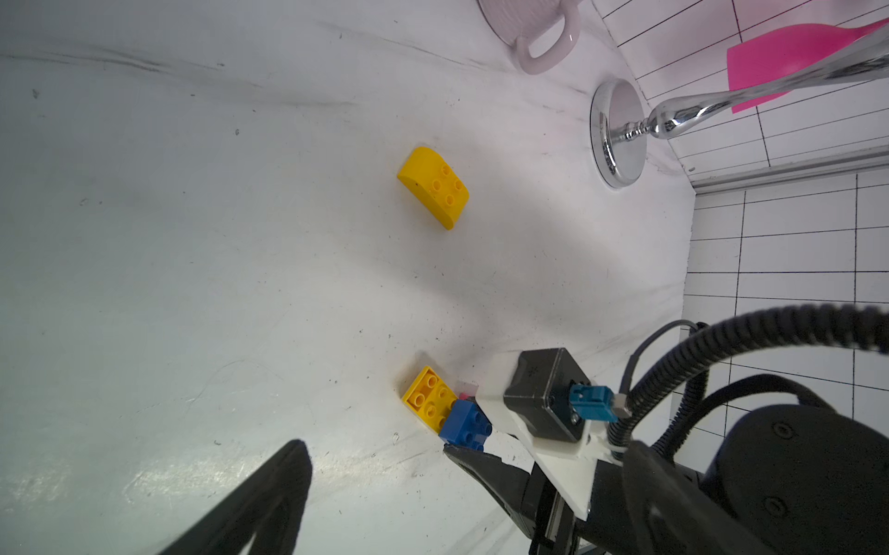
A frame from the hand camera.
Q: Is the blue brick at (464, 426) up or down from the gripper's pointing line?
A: down
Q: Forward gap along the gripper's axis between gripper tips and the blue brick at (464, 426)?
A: around 10.9 centimetres
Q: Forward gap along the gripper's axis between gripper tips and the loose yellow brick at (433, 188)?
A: around 19.4 centimetres
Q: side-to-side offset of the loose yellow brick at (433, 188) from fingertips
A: left 2.1 centimetres
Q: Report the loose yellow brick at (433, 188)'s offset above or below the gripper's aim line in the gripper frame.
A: up 3.6 centimetres
